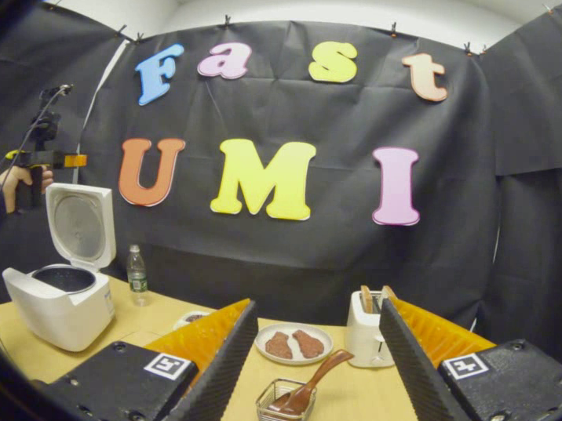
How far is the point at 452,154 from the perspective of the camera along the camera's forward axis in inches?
30.98

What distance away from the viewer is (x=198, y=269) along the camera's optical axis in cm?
87.1

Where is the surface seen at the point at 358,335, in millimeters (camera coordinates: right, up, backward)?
(162, -321, -475)

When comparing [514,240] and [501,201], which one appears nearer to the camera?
[514,240]

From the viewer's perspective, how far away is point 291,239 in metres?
0.86

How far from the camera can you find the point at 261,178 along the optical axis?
0.89 m

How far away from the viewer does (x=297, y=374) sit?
46.2cm

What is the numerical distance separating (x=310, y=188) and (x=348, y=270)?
35.3 centimetres

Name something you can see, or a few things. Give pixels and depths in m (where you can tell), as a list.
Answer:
- light wooden table (355, 419)
- rice cooker (63, 302)
- wooden spoon (302, 394): 0.305 m

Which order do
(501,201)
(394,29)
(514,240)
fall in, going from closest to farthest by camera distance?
(514,240) → (501,201) → (394,29)

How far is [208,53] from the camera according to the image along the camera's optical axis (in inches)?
36.75

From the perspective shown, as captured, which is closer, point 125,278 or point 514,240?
point 514,240

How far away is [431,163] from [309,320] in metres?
0.80

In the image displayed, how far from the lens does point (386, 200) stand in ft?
2.67

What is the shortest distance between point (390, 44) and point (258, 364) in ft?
4.86

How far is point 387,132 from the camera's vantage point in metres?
0.84

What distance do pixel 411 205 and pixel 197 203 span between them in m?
0.78

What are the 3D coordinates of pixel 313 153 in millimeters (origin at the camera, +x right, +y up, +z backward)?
(115, 236, -881)
